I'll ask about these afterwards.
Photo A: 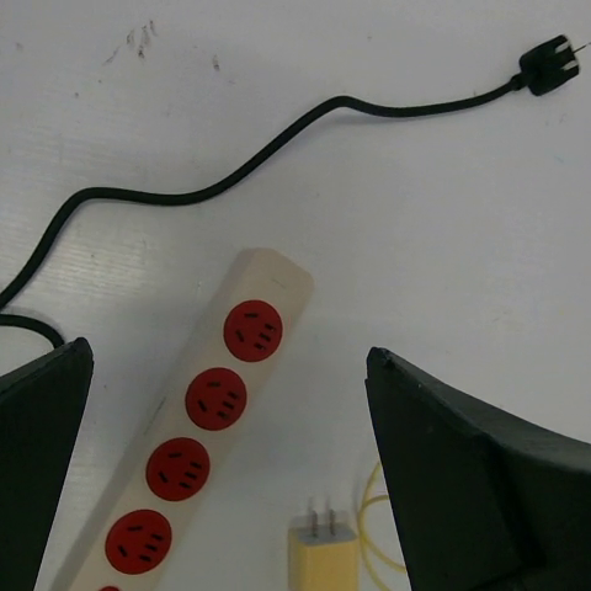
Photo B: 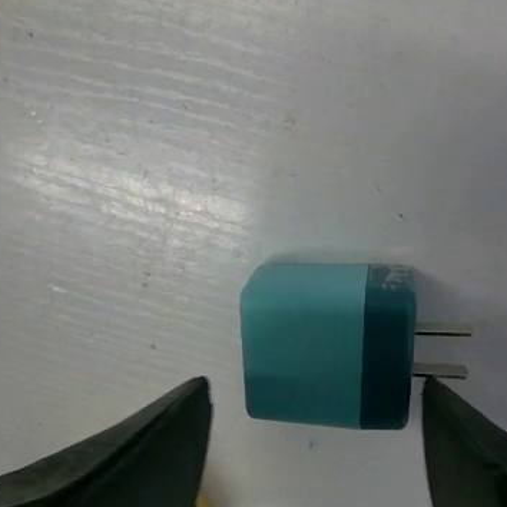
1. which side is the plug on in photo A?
right
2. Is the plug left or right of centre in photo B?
right
